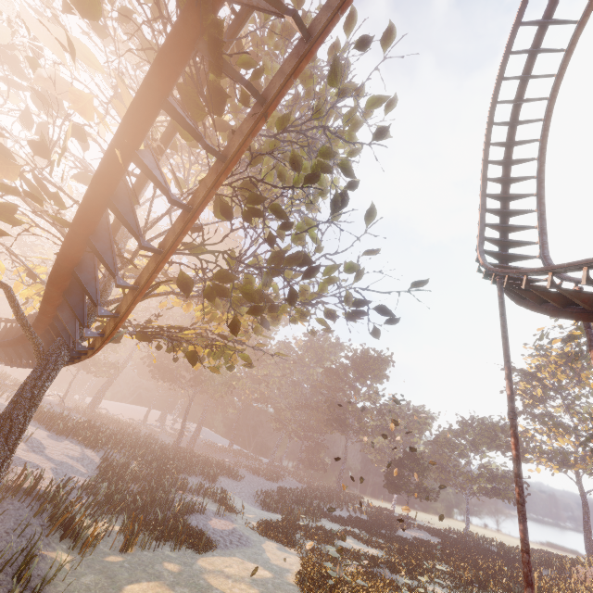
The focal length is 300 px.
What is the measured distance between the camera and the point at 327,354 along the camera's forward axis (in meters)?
79.3

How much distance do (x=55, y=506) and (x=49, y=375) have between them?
11087 mm

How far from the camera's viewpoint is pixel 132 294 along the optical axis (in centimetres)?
547

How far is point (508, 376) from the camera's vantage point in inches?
299

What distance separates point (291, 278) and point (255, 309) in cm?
312

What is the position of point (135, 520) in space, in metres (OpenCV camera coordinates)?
(-8.80, 12.25, 16.23)

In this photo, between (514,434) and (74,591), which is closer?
(514,434)

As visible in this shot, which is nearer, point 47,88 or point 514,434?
point 47,88

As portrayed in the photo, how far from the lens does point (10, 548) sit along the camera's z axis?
10031 mm

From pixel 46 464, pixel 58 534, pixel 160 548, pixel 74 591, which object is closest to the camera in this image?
pixel 74 591

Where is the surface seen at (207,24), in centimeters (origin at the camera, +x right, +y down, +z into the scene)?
(-116, -351, 383)

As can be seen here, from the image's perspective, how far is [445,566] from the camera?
78.1ft

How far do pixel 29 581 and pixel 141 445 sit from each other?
2967 cm

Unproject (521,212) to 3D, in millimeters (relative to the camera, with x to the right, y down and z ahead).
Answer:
(9733, -3632, 12844)

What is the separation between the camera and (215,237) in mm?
55781

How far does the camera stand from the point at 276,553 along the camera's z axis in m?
18.0

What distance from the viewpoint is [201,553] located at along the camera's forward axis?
1516 centimetres

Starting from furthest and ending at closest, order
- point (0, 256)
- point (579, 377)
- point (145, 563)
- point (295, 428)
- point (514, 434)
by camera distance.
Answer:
1. point (295, 428)
2. point (579, 377)
3. point (0, 256)
4. point (145, 563)
5. point (514, 434)

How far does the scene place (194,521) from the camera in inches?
788

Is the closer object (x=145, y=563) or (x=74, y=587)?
(x=74, y=587)

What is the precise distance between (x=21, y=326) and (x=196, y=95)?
650 cm

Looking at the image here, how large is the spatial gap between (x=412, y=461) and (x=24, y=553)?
40344 mm

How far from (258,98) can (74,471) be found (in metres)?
25.9
